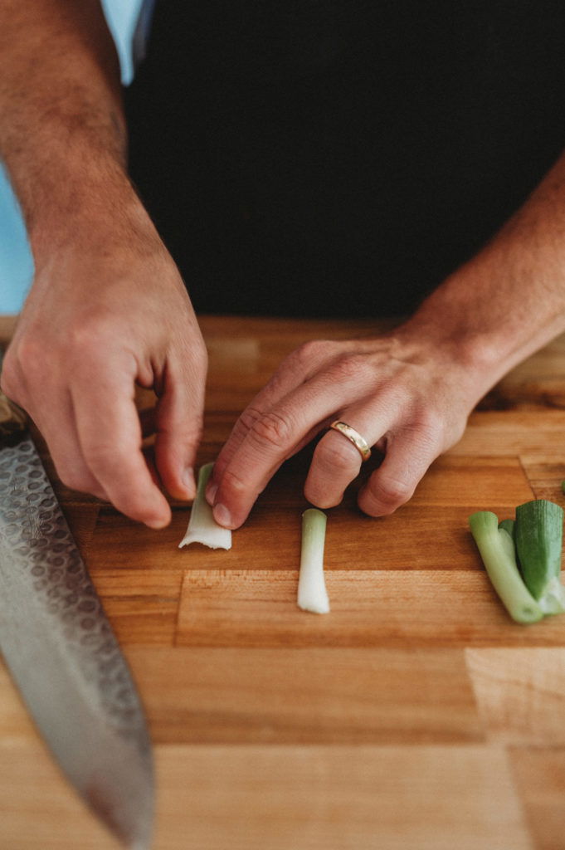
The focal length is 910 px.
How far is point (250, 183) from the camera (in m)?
0.52
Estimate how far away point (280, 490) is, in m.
0.42
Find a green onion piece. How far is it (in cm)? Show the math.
Pixel: (503, 567)
Opposite edges: (478, 510), (529, 622)
Span in pixels = sqrt((529 - 478)**2 + (622 - 510)**2) = 123 px
Real span ~ 5.0 cm
Distance from the camera = focal length * real span / span in pixels = 910 * 5.0 / 123 = 37.0 cm
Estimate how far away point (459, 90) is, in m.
0.47
